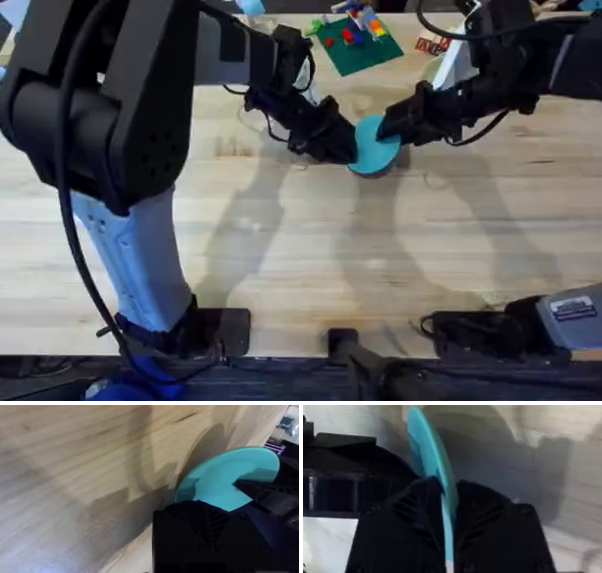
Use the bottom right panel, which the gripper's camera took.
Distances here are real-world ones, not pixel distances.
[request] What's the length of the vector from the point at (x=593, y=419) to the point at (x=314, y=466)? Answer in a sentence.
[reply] Between the point at (x=593, y=419) and the point at (x=314, y=466), the distance is 18.3 cm.
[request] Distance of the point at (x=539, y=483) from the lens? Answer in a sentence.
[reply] The camera is separated from the point at (x=539, y=483) by 21.3 cm.
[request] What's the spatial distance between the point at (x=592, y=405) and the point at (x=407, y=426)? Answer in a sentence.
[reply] Between the point at (x=592, y=405) and the point at (x=407, y=426), the distance is 13.4 cm.
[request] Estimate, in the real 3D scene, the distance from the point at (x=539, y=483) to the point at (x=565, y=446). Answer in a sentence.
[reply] The segment joining the point at (x=539, y=483) and the point at (x=565, y=446) has a length of 3.4 cm.
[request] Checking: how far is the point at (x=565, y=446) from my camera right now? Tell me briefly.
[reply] The point at (x=565, y=446) is at a depth of 19.2 cm.
